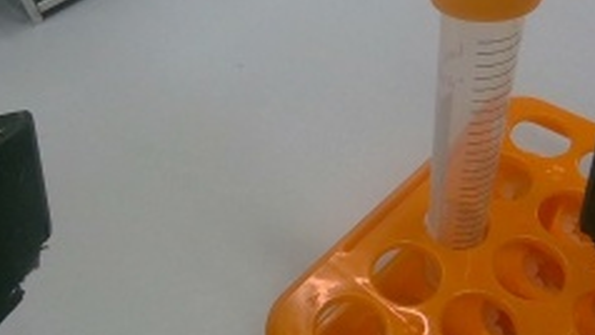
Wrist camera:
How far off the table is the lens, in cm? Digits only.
18.3

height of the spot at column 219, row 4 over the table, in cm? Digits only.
0.0

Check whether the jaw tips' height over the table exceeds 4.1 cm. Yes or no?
Yes

